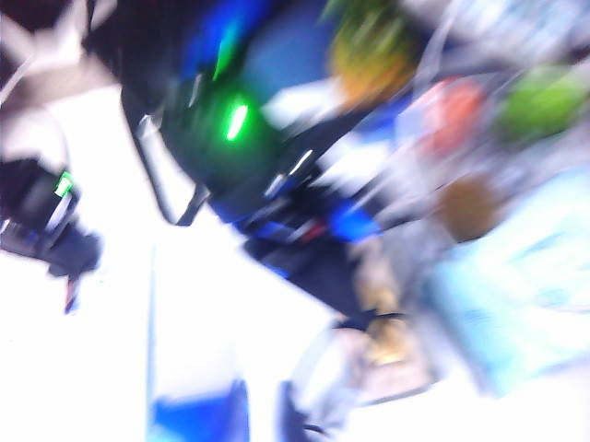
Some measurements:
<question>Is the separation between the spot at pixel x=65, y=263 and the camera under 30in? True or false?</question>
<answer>True</answer>
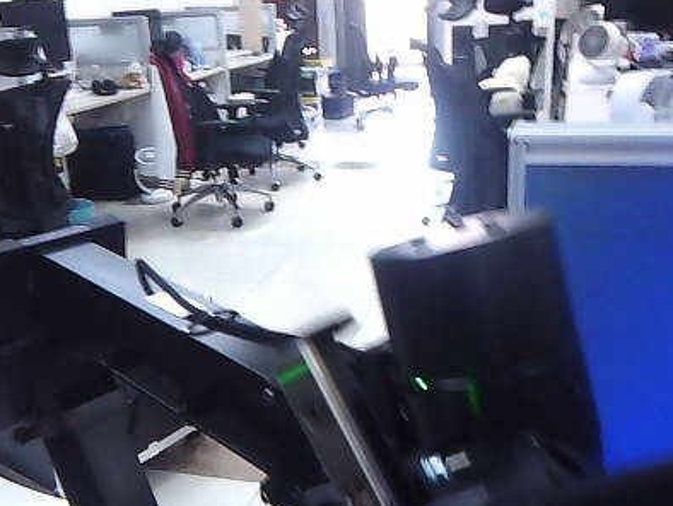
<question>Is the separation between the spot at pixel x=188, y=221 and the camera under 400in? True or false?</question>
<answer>True</answer>
